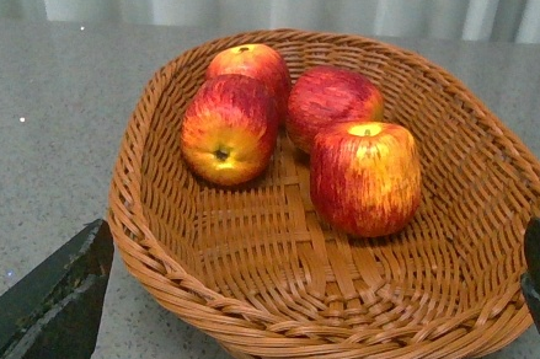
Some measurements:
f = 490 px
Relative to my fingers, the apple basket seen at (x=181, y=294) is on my left.
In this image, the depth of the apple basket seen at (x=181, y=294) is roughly 18.7 cm.
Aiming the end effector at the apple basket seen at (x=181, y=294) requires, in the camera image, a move down.
